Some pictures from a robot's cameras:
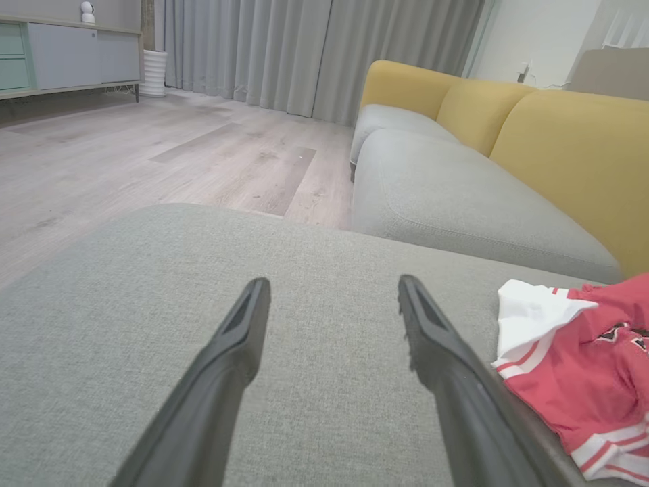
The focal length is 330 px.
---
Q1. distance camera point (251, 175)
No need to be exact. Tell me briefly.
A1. Estimated at 6 feet.

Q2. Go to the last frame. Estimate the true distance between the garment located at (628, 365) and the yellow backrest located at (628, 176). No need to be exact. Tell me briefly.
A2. It's about 3 feet.

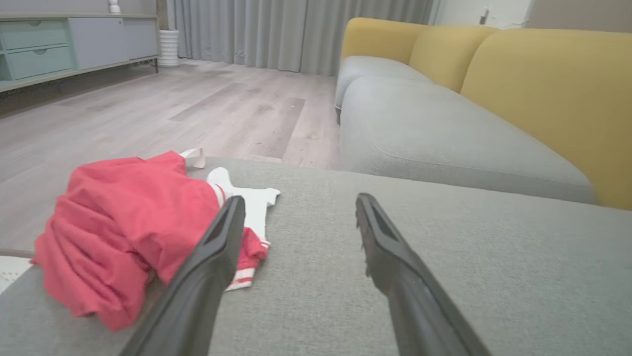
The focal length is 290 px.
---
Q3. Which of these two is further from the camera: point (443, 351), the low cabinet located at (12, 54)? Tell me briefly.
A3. The low cabinet located at (12, 54) is deeper.

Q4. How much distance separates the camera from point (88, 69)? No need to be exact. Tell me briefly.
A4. Point (88, 69) sits about 6 feet away.

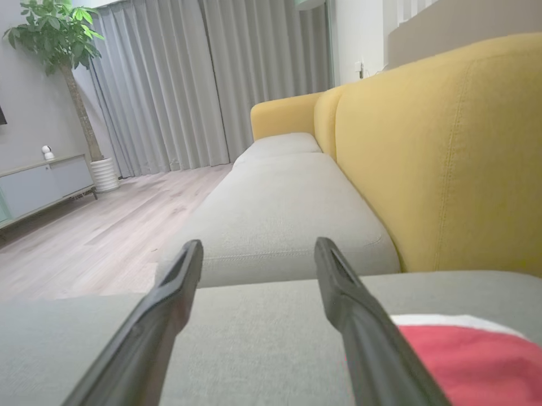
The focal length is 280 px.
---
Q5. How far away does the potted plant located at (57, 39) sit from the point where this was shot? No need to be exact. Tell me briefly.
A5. About 9 feet from the camera.

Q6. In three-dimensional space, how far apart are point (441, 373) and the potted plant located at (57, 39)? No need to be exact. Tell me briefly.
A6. Around 13 feet.

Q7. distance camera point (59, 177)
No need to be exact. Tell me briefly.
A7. Roughly 8 feet from the viewpoint.

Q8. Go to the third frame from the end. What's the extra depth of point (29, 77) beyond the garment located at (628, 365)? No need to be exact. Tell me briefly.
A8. 5 feet more distance.

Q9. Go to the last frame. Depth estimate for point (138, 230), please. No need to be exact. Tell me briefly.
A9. 6 feet.

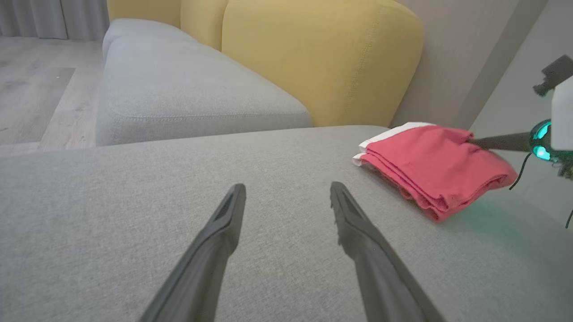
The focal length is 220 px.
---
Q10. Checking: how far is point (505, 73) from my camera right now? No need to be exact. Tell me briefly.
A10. 2 feet or so.

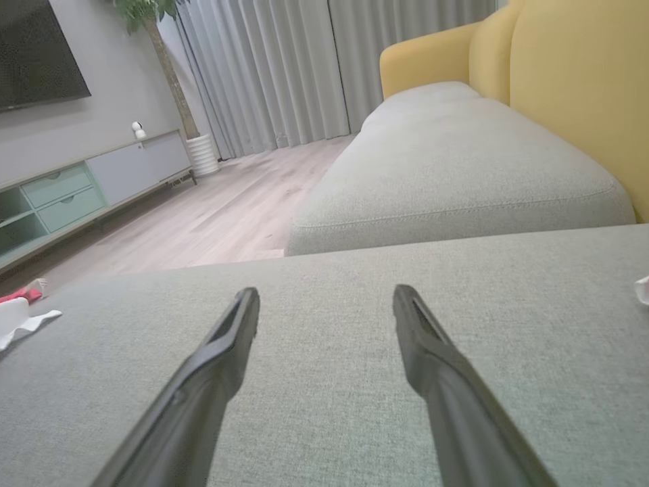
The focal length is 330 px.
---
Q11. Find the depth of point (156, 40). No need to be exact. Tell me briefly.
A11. I'd say 10 feet.

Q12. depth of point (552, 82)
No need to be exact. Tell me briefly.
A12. Close to 3 feet.

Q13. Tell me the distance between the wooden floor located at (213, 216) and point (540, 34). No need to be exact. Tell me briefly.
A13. About 6 feet.

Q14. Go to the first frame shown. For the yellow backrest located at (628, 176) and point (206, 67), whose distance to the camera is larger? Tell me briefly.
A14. It would be point (206, 67).

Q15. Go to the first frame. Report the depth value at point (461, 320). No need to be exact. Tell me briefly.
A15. That's 1 foot.

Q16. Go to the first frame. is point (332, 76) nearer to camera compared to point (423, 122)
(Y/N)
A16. N

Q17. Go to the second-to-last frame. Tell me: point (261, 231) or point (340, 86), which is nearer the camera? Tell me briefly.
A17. Point (261, 231) is nearer the lens.

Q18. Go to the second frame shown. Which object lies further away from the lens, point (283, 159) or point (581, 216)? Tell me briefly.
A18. Point (283, 159) is deeper.

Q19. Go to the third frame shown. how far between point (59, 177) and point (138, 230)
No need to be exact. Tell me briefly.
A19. About 4 feet, straight-line.

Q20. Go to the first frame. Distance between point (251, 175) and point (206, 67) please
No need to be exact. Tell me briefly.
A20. The distance is about 9 feet.

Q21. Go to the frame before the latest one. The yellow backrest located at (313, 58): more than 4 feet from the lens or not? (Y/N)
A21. N

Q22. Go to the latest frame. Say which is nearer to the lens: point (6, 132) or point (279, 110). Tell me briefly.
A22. point (6, 132)

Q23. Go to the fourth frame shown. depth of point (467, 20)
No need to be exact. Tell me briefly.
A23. Close to 2 feet.

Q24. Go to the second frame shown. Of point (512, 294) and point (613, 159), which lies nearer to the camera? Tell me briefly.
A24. Point (512, 294) is nearer the lens.

